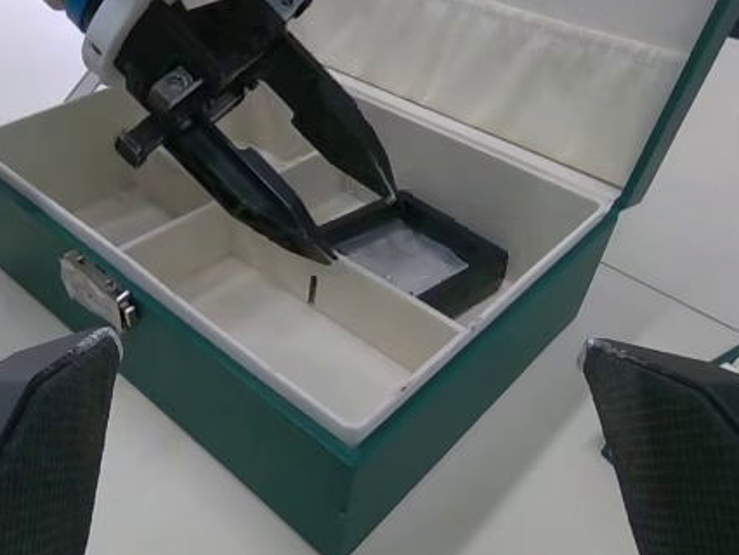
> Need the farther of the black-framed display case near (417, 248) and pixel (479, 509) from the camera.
the black-framed display case near (417, 248)
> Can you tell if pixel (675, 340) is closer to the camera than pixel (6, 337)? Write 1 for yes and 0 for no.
0
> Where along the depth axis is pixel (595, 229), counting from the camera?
roughly 279 millimetres
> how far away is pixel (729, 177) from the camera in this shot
roughly 451 millimetres
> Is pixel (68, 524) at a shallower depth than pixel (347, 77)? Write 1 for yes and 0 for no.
1
